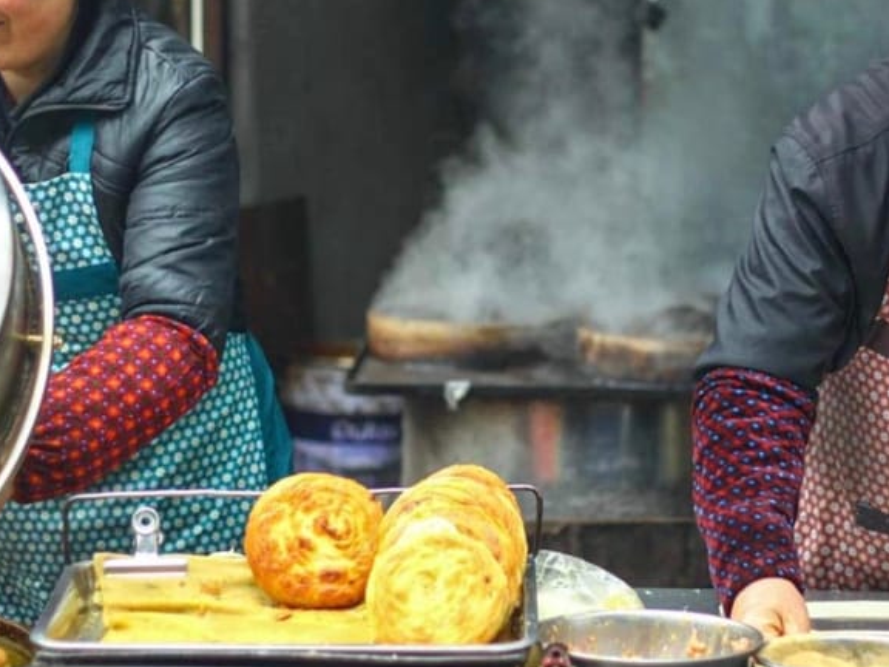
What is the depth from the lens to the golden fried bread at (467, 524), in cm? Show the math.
Edge pixels: (384, 515), (526, 565)
Actual size across the line of sight ≈ 16.0 cm
Size in pixels = √((526 − 384)² + (565 − 515)²) = 151 px
Focal length ≈ 4060 px
Depth = focal length × actual size ÷ size in pixels = 4060 × 16.0 ÷ 151 = 430.2 cm
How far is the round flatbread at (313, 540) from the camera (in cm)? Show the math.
Edge pixels: (243, 538), (379, 538)
Actual size across the line of sight ≈ 14.8 cm
Size in pixels = 379 − 243 = 136 px
Depth = focal length × actual size ÷ size in pixels = 4060 × 14.8 ÷ 136 = 441.8 cm
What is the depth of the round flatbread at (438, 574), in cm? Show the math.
Edge pixels: (364, 597), (512, 598)
Actual size across the line of sight ≈ 14.8 cm
Size in pixels = √((512 − 364)² + (598 − 597)²) = 148 px
Depth = focal length × actual size ÷ size in pixels = 4060 × 14.8 ÷ 148 = 406.0 cm
